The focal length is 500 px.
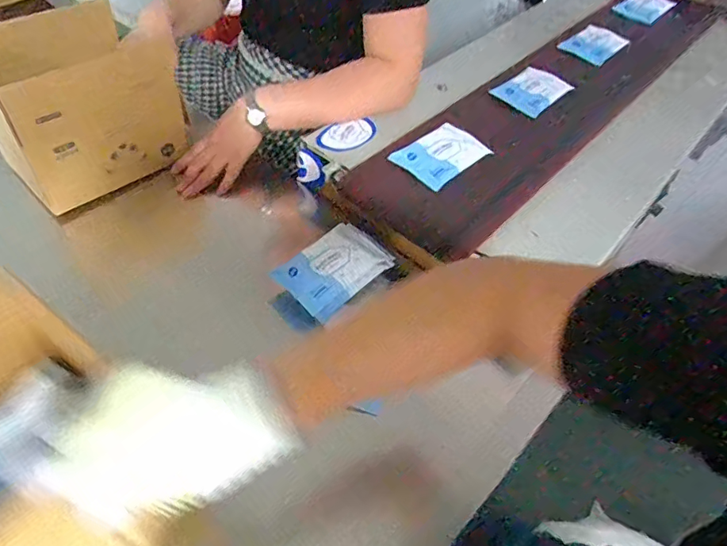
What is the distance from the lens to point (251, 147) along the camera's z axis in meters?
0.763

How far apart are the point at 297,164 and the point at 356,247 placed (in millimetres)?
205

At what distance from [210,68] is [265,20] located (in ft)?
0.709

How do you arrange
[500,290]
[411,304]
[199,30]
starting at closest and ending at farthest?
[500,290]
[411,304]
[199,30]

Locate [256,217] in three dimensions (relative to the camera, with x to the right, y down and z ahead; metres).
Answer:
(-0.178, -0.093, 0.813)

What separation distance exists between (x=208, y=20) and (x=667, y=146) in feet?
3.381

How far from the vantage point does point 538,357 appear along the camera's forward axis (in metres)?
0.455

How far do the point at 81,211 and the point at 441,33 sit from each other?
665mm

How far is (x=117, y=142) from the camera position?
2.378 ft

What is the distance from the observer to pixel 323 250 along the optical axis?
2.162 feet

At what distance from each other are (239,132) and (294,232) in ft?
0.599

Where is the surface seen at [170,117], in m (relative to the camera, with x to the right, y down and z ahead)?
(-0.301, -0.243, 0.758)

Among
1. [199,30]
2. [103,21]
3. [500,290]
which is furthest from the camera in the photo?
[199,30]

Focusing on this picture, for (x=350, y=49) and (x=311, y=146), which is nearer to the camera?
(x=311, y=146)

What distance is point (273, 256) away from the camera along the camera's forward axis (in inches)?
33.00

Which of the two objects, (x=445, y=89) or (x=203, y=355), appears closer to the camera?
(x=203, y=355)

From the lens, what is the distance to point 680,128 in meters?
0.327

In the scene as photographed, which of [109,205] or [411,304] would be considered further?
[109,205]

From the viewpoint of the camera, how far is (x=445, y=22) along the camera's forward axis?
0.855m

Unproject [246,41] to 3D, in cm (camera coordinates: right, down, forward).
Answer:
(-25.6, -50.2, 106.5)

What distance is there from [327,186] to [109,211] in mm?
348

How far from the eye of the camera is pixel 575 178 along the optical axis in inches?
19.14

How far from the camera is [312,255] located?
650mm
